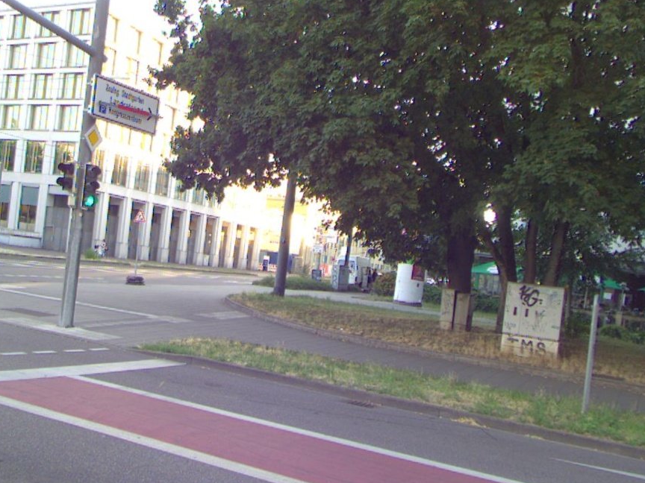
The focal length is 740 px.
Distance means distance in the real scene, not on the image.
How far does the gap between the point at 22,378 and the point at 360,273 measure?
4729 cm

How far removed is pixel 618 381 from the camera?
1500 centimetres

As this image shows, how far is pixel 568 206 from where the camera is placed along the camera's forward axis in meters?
15.2

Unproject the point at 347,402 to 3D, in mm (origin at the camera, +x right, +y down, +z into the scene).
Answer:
(326, 2170, 10467)

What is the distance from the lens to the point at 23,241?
64897 millimetres

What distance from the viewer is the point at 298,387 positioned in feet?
36.3

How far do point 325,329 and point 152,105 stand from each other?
6.80m

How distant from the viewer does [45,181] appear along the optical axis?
67.4 m

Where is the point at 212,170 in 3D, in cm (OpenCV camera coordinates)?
(-288, -179, 1897)

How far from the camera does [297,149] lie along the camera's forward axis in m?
15.0

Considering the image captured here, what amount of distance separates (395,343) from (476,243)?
629 centimetres

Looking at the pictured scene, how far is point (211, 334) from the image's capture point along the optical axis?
15.7 metres

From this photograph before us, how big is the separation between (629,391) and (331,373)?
20.2 feet

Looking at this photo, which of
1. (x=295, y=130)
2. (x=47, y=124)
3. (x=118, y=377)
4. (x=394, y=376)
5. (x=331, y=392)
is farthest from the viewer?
(x=47, y=124)

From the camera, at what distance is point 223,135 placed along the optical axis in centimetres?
1798

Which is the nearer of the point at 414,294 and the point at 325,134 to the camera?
the point at 325,134

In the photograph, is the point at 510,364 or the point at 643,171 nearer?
the point at 643,171

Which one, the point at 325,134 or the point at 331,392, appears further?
the point at 325,134

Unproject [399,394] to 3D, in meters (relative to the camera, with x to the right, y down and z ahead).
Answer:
(1.05, 2.11, 10.79)

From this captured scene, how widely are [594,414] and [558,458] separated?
268 cm

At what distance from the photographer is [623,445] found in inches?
377

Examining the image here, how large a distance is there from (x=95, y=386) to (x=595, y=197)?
8.58m

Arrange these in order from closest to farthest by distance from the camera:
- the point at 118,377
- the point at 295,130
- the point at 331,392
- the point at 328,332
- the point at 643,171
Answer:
the point at 118,377 → the point at 331,392 → the point at 643,171 → the point at 295,130 → the point at 328,332
